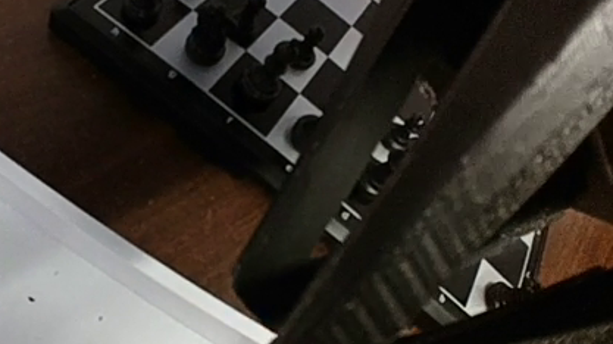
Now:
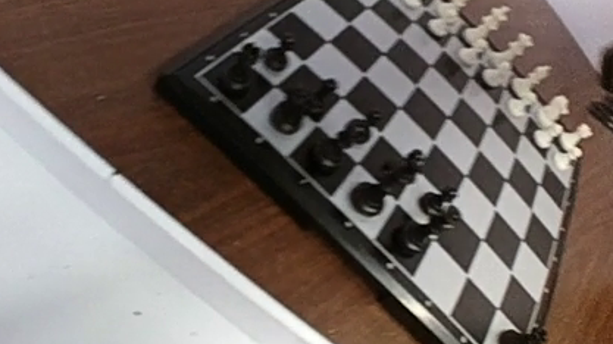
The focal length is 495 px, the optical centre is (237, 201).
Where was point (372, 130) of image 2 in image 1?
[316, 52]
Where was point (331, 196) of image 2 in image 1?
[266, 135]
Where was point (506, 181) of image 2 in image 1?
hidden
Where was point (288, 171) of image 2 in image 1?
[211, 109]
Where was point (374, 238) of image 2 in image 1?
hidden
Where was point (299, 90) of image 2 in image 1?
[216, 9]
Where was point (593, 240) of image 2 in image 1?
hidden
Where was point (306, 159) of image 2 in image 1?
[231, 93]
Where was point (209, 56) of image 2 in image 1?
out of view
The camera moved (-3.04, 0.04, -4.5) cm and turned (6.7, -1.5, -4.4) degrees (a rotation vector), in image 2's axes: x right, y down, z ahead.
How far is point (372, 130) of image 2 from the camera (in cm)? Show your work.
Same point in image 1: (316, 52)
Lens distortion: small
With the camera's turn undone = (316, 52) rotated by (-6.7, 1.5, 4.4) degrees = (336, 119)
Shift in x = 336 - 372 = -36 px
Pixels from centre = 336 - 237 = 99 px
Depth = (focal length · move right - pixels from centre · move ahead) / shift = (495 · (-3.04) - 99 · (-4.5)) / (-36) = (-1504.8 - (-445.5)) / (-36) = -1059.3 / (-36) = 29.4 cm
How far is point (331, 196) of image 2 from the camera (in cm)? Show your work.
Same point in image 1: (266, 135)
Lens distortion: small
With the camera's turn undone = (266, 135) rotated by (-6.7, 1.5, 4.4) degrees = (281, 196)
Shift in x = 281 - 331 = -50 px
Pixels from centre = 281 - 237 = 44 px
Depth = (focal length · move right - pixels from centre · move ahead) / shift = (495 · (-3.04) - 44 · (-4.5)) / (-50) = (-1504.8 - (-198)) / (-50) = -1306.8 / (-50) = 26.1 cm
